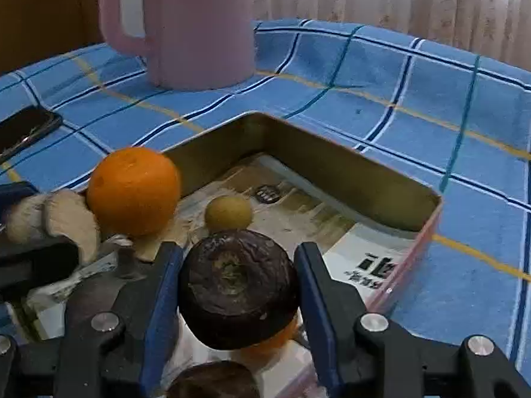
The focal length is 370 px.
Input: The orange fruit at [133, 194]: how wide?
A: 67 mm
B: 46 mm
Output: B: 46 mm
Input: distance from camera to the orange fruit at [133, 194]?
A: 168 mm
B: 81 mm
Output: A: 168 mm
